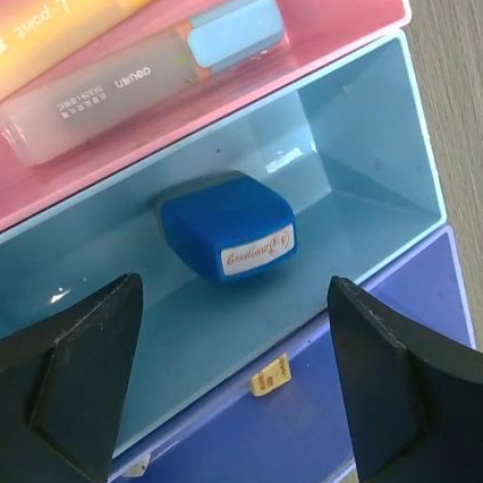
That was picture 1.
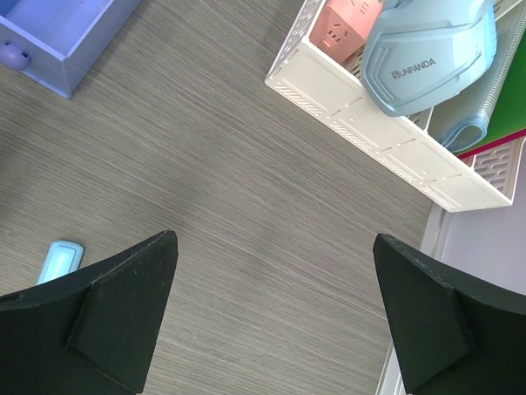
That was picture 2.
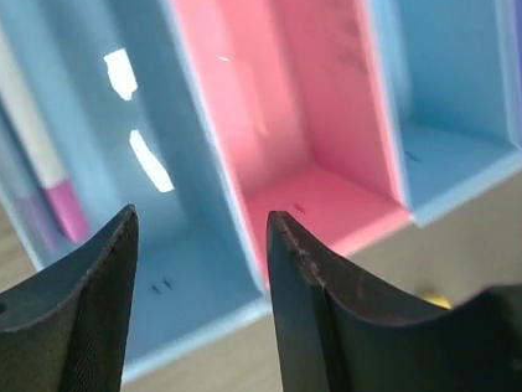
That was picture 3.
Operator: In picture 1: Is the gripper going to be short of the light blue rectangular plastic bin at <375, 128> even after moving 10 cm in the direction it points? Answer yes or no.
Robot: No.
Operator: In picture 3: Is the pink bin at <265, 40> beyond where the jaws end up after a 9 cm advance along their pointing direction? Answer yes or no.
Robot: Yes.
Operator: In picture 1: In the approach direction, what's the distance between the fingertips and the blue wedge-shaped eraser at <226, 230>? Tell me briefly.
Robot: Close to 2.2 cm.
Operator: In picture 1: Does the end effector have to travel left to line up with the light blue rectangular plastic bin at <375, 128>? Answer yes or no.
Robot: No.
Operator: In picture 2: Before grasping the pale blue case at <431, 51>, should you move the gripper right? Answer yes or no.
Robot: Yes.
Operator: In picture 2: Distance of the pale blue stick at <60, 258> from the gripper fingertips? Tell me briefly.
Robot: approx 20.6 cm
